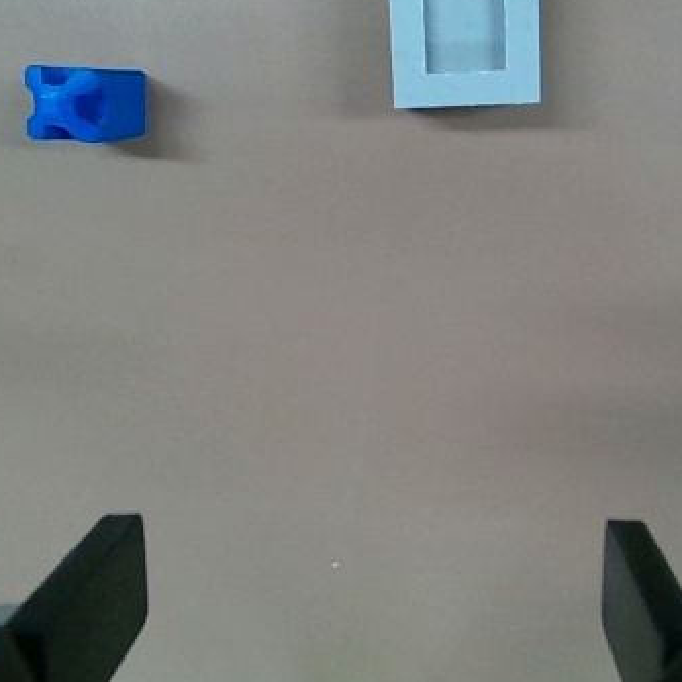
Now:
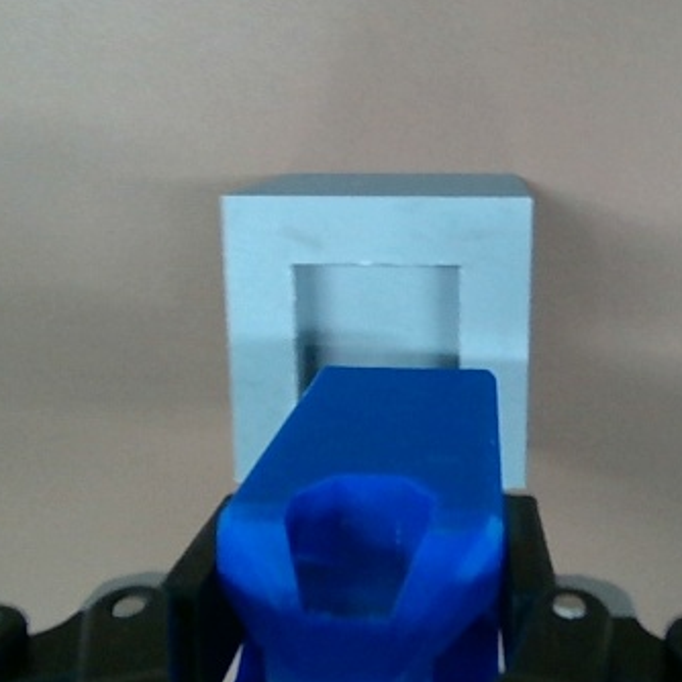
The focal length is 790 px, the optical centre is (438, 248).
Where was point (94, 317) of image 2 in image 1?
[286, 66]
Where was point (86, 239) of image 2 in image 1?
[281, 20]
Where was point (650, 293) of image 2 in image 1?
[600, 33]
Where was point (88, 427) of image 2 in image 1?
[282, 134]
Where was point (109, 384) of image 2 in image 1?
[294, 107]
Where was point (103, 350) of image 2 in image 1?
[291, 86]
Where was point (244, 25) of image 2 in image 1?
out of view
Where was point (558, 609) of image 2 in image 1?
on the gripper
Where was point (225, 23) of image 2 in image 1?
out of view
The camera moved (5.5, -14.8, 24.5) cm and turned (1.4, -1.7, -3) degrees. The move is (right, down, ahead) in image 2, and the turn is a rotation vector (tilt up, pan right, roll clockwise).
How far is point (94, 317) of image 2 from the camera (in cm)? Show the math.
Same point in image 1: (286, 66)
Lens distortion: small
With the camera's turn undone = (286, 66) rotated by (-1.4, 1.7, 3) degrees = (320, 80)
Disparity in y = 80 - 317 = -237 px
Pixels from centre = 80 - 248 = -168 px
Depth = (focal length * move down - pixels from centre * move ahead) / disparity = (790 * (-14.8) - (-168) * 24.5) / (-237) = (-11692 - (-4116)) / (-237) = -7576 / (-237) = 32.0 cm
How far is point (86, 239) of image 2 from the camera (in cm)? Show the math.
Same point in image 1: (281, 20)
Lens distortion: small
With the camera's turn undone = (281, 20) rotated by (-1.4, 1.7, 3) degrees = (318, 35)
Disparity in x = 318 - 86 = 232 px
Pixels from centre = 318 - 438 = -120 px
Depth = (focal length * move right - pixels from centre * move ahead) / disparity = (790 * 5.5 - (-120) * 24.5) / 232 = (4345 - (-2940)) / 232 = 7285 / 232 = 31.4 cm
